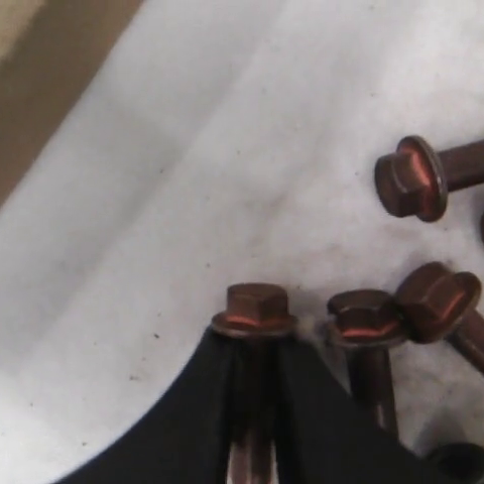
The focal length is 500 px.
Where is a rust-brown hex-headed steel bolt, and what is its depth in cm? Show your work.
Location: (368, 327)
Endpoints: (355, 290), (394, 405)
Apparent size = sqrt((394 - 355)**2 + (405 - 290)**2) = 121 px
Real size ~ 2.7 cm
Distance = focal length * real size / apparent size = 500 * 2.7 / 121 = 11.2 cm
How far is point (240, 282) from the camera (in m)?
0.123
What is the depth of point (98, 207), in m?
0.123
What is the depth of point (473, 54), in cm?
12.1
